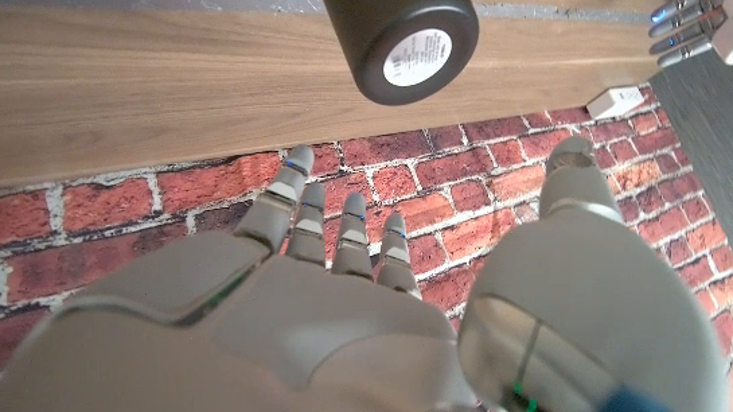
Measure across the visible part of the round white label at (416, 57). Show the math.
True size ≈ 3.9 cm
Edge pixels: (383, 74), (451, 41)
Size in pixels = √((451 - 383)² + (74 - 41)²) = 76 px
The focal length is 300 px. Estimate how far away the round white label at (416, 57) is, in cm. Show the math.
Depth = focal length · true size / size in pixels = 300 · 3.9 / 76 = 15.4 cm
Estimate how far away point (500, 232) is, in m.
0.614
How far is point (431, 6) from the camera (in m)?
0.134
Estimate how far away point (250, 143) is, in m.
0.470
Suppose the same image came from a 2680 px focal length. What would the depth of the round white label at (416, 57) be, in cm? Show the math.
Depth = focal length · true size / size in pixels = 2680 · 3.9 / 76 = 137.5 cm
